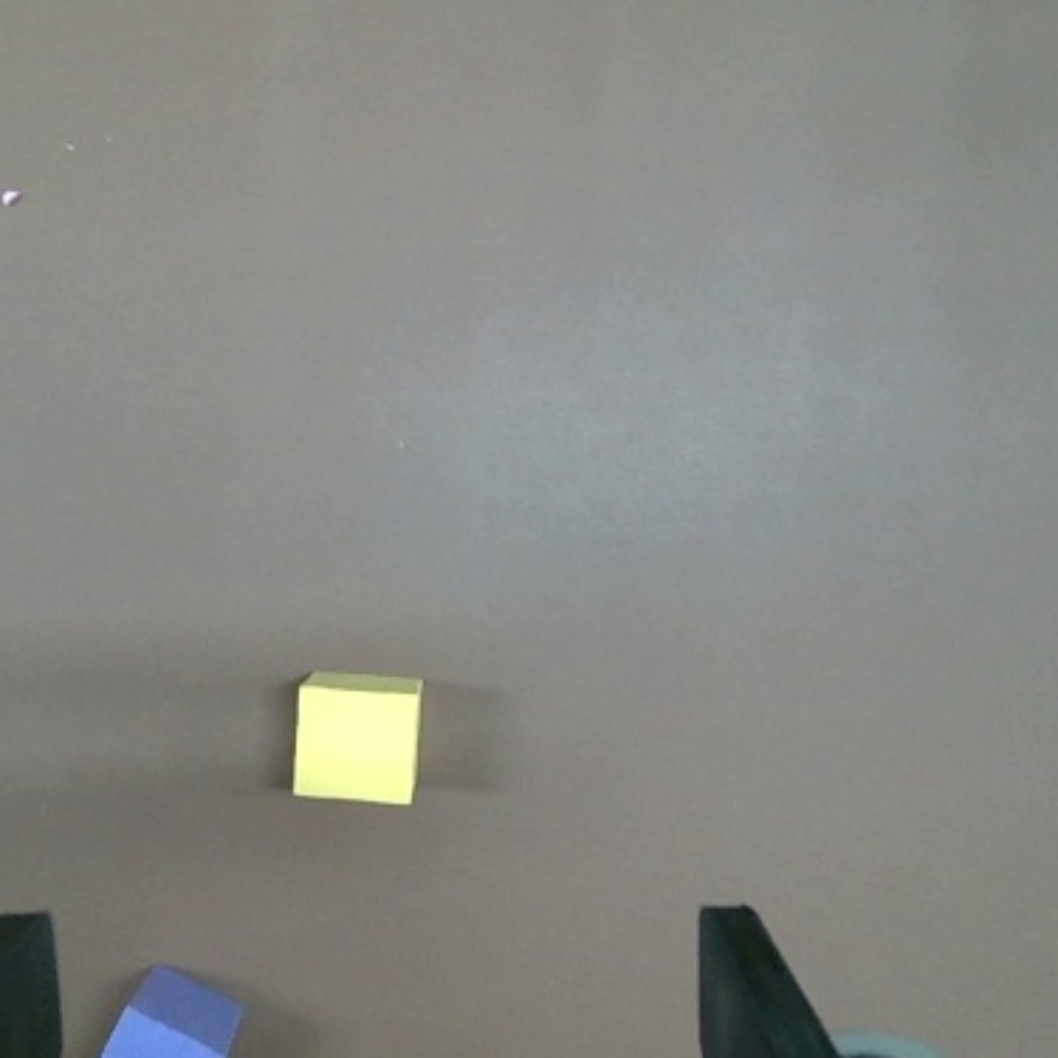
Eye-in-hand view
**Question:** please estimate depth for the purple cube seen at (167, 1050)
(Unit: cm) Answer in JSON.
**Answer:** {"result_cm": 58.0}

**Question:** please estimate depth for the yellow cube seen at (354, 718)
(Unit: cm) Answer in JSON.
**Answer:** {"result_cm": 58.0}

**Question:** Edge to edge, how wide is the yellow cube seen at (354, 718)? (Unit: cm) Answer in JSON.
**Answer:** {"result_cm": 6.3}

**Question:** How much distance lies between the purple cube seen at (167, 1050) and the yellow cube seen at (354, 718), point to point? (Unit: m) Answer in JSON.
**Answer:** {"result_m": 0.205}

